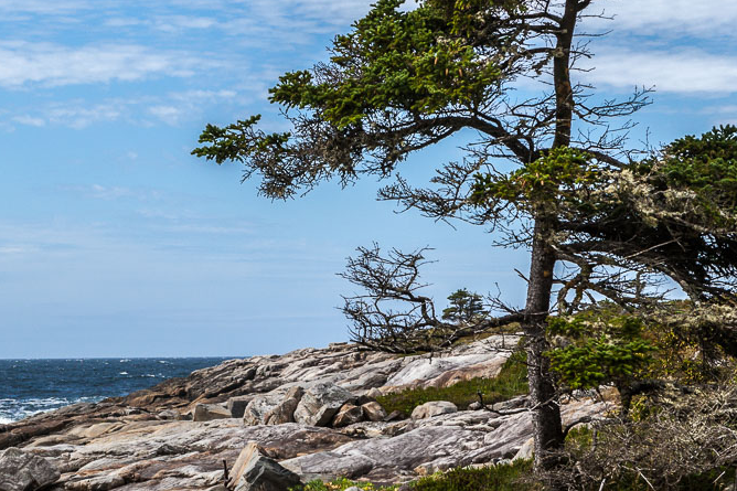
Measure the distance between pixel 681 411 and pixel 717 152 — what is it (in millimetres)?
4130

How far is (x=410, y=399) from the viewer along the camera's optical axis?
92.1ft

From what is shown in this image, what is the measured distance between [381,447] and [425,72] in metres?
9.22

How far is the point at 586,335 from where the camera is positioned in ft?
48.9

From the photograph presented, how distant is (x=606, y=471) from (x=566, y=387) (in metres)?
2.24

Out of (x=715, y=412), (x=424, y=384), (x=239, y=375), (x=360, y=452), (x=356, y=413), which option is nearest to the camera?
(x=715, y=412)

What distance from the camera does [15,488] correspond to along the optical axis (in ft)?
67.2

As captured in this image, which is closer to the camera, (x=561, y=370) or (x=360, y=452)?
(x=561, y=370)

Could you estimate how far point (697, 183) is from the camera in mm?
15371

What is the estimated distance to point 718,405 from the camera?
14.4 metres

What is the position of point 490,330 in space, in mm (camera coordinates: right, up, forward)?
(1787, -1261, 15816)

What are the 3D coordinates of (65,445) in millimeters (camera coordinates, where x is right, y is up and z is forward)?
(-9260, -6105, 30696)

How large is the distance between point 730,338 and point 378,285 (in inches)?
204

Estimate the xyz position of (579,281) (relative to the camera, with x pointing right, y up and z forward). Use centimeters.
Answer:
(304, -51, 1552)

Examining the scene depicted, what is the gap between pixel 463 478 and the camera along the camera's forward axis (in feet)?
54.5

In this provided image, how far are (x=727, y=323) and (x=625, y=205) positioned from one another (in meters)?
2.13

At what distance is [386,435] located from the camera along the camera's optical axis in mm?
23172

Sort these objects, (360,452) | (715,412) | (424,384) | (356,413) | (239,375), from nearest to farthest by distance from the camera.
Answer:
(715,412) < (360,452) < (356,413) < (424,384) < (239,375)

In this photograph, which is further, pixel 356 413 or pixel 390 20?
pixel 356 413

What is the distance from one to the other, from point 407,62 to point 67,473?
1322 cm

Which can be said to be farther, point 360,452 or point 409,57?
point 360,452

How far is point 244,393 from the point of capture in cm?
4587

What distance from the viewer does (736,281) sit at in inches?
641
